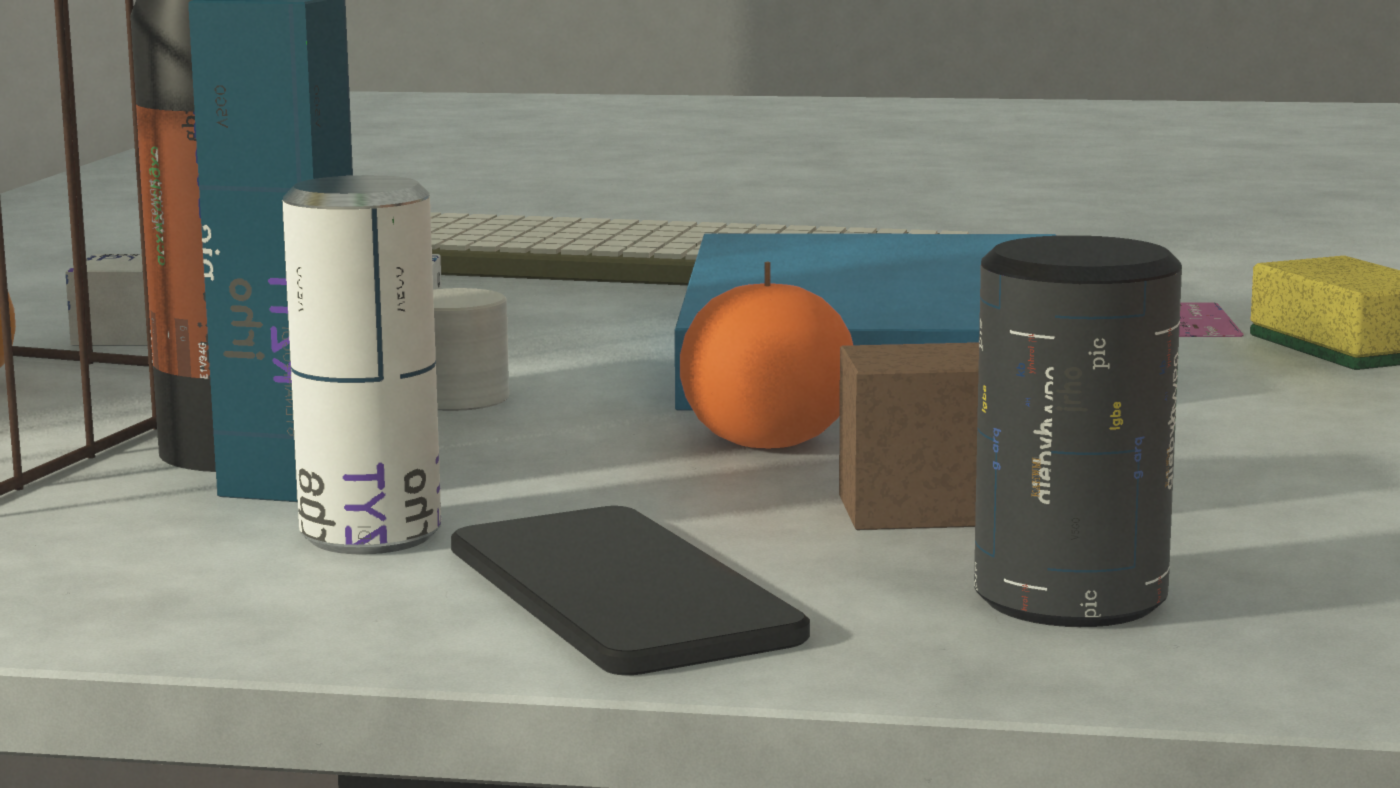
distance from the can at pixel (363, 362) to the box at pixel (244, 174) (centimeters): 11
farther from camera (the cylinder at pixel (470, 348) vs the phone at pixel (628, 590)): cylinder
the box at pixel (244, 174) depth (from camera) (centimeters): 90
